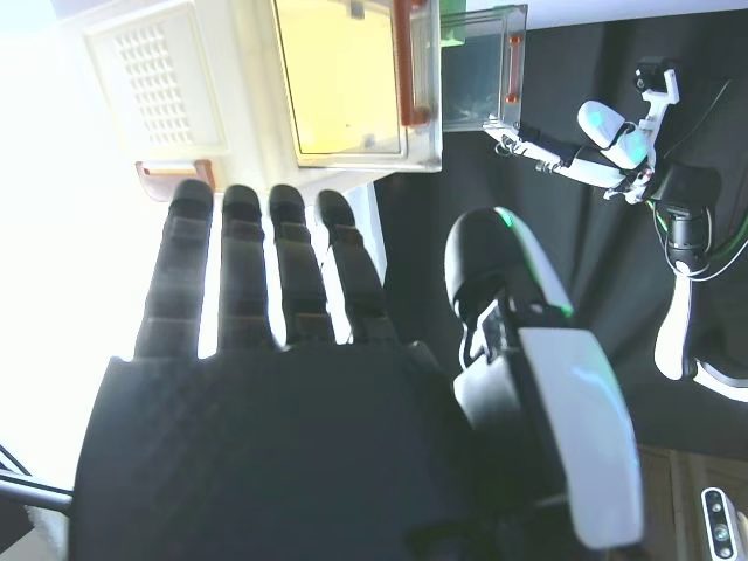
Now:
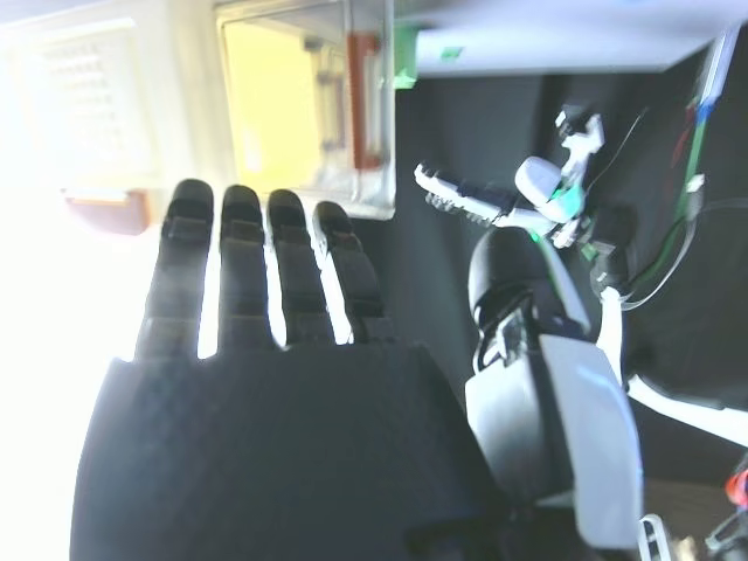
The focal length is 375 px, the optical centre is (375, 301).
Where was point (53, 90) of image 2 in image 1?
[125, 70]
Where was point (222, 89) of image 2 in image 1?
[276, 56]
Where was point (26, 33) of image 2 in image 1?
[99, 19]
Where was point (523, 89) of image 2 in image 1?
[583, 41]
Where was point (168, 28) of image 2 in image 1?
[225, 0]
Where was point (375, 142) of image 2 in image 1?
[422, 99]
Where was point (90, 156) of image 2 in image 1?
[160, 129]
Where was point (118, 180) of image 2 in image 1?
[185, 151]
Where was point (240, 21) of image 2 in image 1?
out of view
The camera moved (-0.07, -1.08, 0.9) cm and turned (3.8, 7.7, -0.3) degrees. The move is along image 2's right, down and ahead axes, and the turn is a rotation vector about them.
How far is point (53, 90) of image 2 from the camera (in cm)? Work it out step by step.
Match in image 1: (125, 70)
Lens distortion: too large to triangulate
Estimated depth ~ 20.9 cm
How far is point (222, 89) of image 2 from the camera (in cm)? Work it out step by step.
Match in image 1: (276, 56)
Lens distortion: small
Corrected for the turn = (276, 56) rotated by (-3.8, -7.7, 0.3) degrees = (226, 80)
Disparity in y = 80 - 89 = -9 px, too small to triangulate
Estimated depth ~ 19.6 cm
